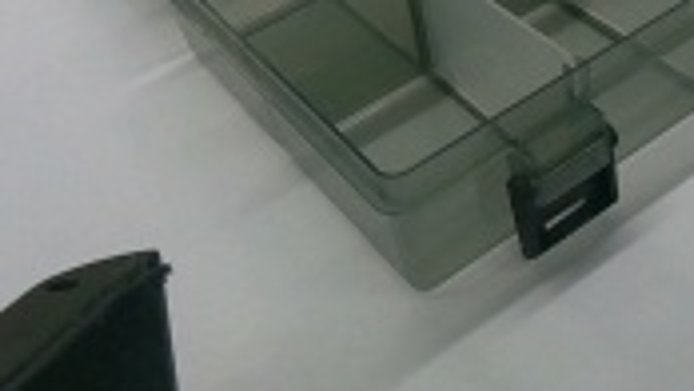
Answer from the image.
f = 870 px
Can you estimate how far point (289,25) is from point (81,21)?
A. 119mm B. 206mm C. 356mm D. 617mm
A. 119mm
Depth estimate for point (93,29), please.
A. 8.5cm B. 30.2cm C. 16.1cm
B. 30.2cm
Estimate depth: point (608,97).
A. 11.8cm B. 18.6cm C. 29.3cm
B. 18.6cm
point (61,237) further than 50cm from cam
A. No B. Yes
A. No
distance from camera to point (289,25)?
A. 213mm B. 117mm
A. 213mm
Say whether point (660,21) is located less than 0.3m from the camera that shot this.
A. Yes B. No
A. Yes
